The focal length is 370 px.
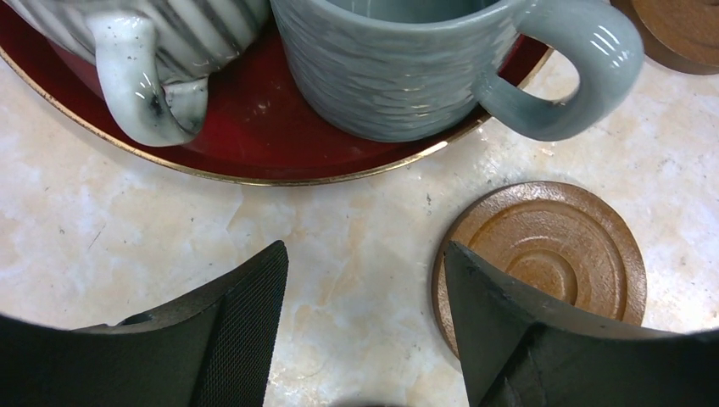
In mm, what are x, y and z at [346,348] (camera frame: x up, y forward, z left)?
(-73, 185, 10)

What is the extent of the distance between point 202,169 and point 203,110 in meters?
0.025

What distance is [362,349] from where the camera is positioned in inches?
7.29

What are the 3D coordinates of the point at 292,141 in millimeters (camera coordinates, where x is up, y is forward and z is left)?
(30, 179, 36)

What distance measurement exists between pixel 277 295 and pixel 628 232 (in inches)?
6.91

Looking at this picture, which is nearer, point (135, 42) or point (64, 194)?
point (135, 42)

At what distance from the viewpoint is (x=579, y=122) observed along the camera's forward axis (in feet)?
0.406

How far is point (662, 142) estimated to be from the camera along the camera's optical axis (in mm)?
199

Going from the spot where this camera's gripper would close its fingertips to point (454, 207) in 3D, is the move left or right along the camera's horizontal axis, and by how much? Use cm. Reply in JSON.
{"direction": "right", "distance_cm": 4.6}

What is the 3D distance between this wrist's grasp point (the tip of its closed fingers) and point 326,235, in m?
0.041

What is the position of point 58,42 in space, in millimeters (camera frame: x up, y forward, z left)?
(57, 129, 109)

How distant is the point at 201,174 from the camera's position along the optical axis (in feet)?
0.511

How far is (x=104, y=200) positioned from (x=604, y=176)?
0.258 meters

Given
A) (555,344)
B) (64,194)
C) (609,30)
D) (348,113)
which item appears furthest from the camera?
(64,194)

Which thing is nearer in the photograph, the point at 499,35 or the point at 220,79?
the point at 499,35

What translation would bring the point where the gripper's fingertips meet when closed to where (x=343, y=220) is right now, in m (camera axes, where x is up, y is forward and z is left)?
(0.011, 0.037, 0.011)

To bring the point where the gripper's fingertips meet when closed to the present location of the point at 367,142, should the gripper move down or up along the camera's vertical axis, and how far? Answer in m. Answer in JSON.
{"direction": "up", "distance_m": 0.048}

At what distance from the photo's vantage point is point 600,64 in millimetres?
102

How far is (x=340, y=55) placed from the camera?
108 millimetres

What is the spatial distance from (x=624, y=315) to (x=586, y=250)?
39 mm

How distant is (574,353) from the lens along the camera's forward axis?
0.058 metres

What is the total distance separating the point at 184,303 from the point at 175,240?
109mm

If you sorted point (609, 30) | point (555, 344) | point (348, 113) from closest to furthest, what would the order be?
point (555, 344) → point (609, 30) → point (348, 113)

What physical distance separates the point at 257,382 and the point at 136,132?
86 millimetres

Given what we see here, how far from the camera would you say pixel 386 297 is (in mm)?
187

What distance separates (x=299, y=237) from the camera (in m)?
0.184

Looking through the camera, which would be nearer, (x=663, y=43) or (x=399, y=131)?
(x=399, y=131)
